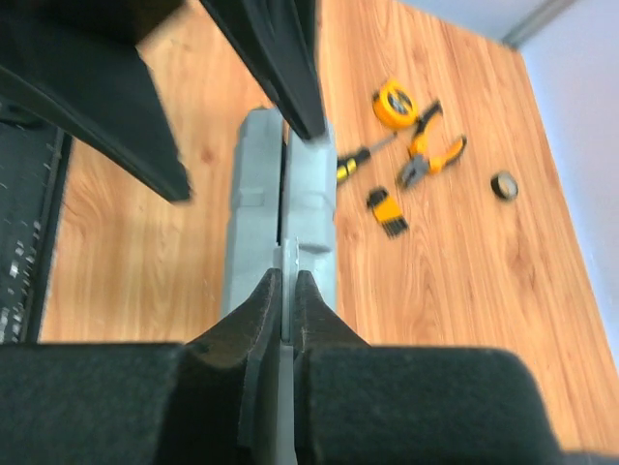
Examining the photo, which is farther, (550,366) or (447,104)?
(447,104)

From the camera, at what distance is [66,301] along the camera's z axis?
0.933 ft

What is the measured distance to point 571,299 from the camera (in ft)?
1.796

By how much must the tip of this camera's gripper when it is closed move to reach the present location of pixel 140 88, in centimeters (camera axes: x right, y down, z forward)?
(-6.8, -8.3, 1.8)

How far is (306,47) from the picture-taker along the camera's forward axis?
130mm

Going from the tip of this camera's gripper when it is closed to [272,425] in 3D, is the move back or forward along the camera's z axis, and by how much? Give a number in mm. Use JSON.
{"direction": "back", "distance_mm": 62}

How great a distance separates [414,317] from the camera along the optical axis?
16.44 inches

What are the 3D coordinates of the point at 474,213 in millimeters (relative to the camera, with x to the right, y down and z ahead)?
(231, -23, 517)

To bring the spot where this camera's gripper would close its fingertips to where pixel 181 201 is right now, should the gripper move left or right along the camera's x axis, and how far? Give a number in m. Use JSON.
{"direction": "left", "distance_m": 0.052}

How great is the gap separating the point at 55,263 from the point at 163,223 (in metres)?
0.087

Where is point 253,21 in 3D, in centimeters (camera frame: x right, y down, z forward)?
(-1.5, -5.9, 10.6)

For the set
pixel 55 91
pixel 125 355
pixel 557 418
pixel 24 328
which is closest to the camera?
pixel 125 355

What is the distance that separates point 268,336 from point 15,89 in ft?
0.412

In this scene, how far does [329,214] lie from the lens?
17.6 centimetres

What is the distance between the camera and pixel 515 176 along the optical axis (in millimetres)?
588

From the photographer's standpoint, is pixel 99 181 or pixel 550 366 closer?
pixel 99 181

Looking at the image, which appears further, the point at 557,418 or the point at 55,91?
the point at 557,418

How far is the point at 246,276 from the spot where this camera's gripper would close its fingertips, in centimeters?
2.2

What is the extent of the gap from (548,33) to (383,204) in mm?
552

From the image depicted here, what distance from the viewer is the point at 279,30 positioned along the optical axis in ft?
0.383

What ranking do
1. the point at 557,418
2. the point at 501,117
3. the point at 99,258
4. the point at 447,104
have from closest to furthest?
the point at 99,258 → the point at 557,418 → the point at 447,104 → the point at 501,117

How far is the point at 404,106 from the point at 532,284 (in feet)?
0.999

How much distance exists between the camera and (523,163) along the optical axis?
0.609m

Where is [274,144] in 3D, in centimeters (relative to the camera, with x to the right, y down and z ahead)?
(-1.6, -4.1, 18.1)

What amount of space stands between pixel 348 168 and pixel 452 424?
39.9 centimetres

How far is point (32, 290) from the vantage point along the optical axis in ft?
0.916

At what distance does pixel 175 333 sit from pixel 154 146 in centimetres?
19.2
